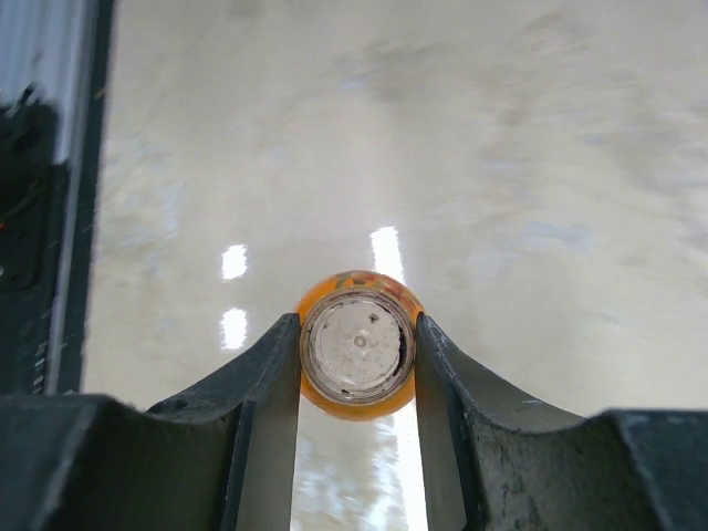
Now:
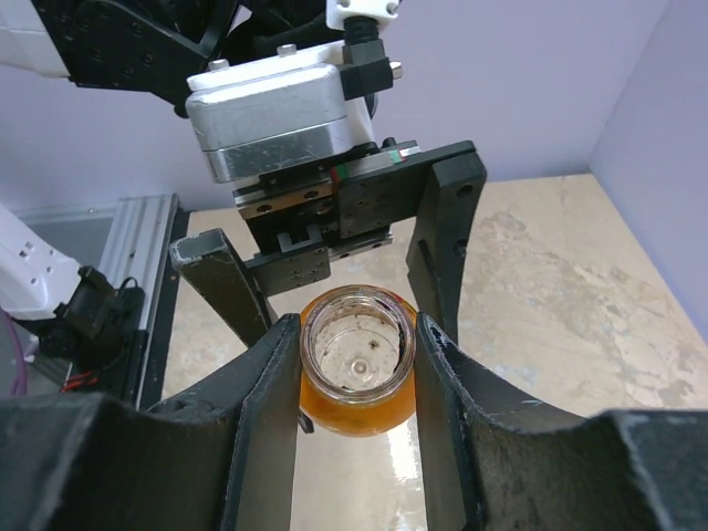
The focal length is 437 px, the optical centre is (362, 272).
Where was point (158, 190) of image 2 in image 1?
out of view
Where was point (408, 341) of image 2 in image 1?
moved
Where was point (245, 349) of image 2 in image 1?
[199, 190]
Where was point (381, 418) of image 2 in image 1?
moved
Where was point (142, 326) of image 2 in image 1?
[58, 160]
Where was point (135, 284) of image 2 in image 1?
[39, 99]
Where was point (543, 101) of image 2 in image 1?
out of view
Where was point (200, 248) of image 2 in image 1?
moved
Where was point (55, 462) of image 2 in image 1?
on the gripper
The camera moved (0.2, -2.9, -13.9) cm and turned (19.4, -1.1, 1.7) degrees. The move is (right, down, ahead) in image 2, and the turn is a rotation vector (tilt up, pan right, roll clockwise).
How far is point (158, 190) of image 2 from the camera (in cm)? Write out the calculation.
Match in image 1: out of view, so can't triangulate
Depth by eye ≈ 73.6 cm
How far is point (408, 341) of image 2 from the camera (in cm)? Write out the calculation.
Match in image 1: it moved, so can't triangulate
Depth by eye ≈ 13.8 cm
